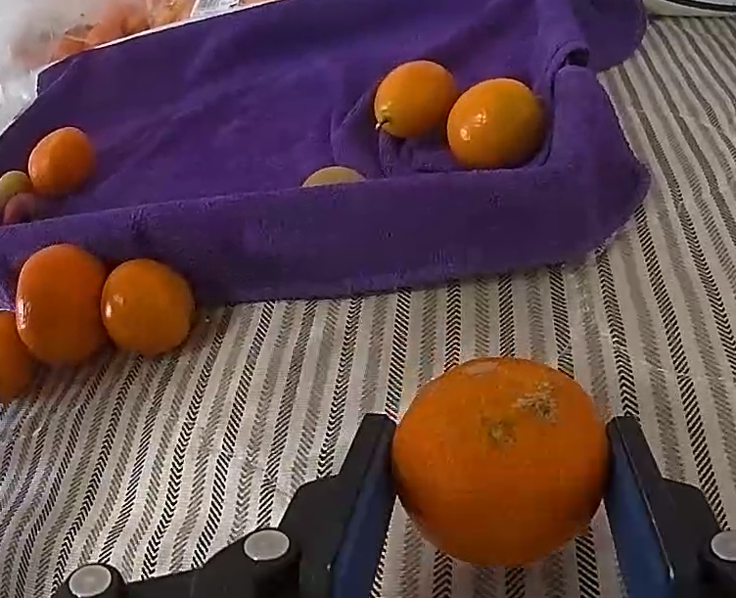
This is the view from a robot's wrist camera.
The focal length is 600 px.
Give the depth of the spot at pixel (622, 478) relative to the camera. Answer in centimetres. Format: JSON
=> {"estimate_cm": 9.5}
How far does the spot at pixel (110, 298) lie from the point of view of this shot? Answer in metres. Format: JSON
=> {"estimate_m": 0.190}
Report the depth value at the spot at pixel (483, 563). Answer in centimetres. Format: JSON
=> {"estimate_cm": 10.5}
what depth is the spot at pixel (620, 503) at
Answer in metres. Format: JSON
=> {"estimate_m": 0.094}
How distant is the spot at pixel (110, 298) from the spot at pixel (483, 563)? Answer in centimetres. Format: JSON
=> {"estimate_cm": 14.5}
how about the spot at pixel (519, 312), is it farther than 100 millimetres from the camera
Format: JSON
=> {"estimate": true}
